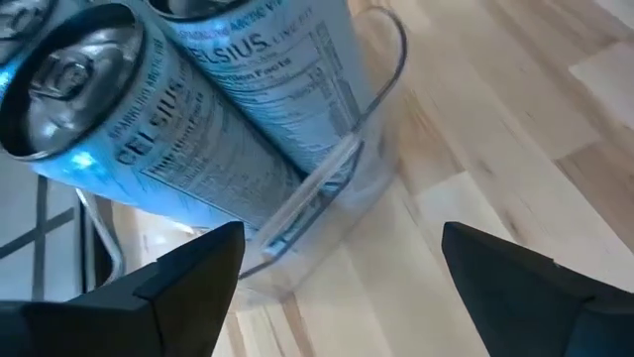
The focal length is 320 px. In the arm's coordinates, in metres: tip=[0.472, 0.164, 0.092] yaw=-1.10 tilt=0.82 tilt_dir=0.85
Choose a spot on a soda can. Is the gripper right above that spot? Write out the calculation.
Soda can: pixel (30, 16)
Spot straight below the gripper: (396, 271)
Error right in the picture ~ -0.085 m
Error up in the picture ~ 0.065 m
Picture right, in the arm's axes = (cos(yaw), sin(yaw)) = (cos(-1.10), sin(-1.10)) = (0.454, -0.891)
Picture up, in the arm's axes = (-sin(yaw), cos(yaw)) = (0.891, 0.454)
Move = error right * picture right + error up * picture up = -0.085 * (0.454, -0.891) + 0.065 * (0.891, 0.454) = (0.019, 0.105) m
New position = tip + move = (0.472, 0.164) + (0.019, 0.105) = (0.491, 0.269) m
Distance to move = sqrt(0.019**2 + 0.105**2) = 0.107 m
Lined up (within 0.02 m)? 0.107 >= 0.02, so no
